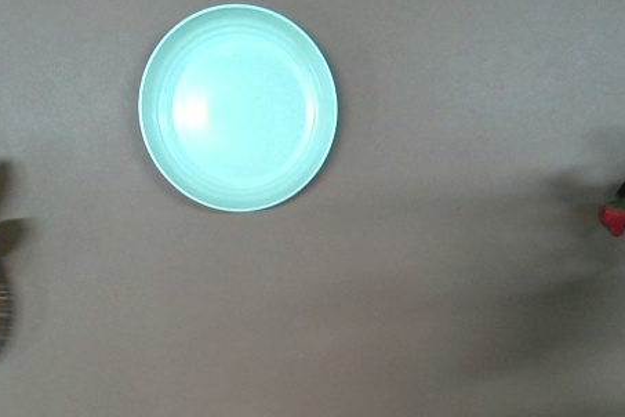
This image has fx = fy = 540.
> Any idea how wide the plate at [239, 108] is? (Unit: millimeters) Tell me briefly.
The estimated width of the plate at [239, 108] is 199 mm.
